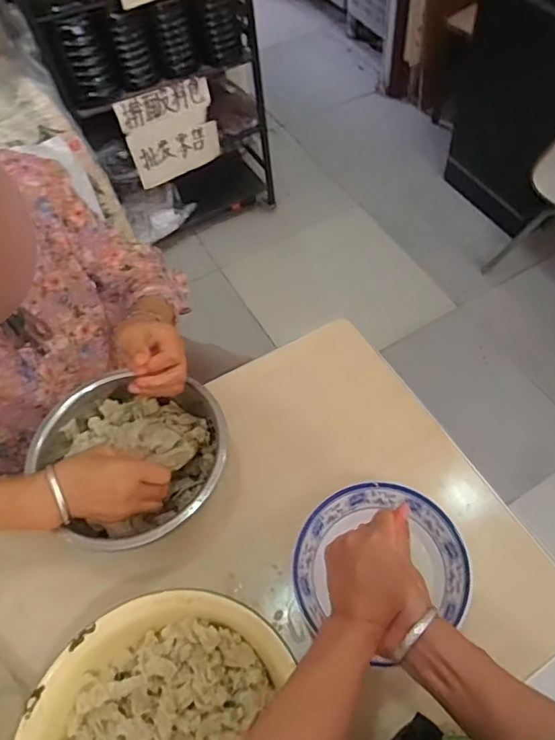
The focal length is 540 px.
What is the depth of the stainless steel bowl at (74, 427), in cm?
69.6
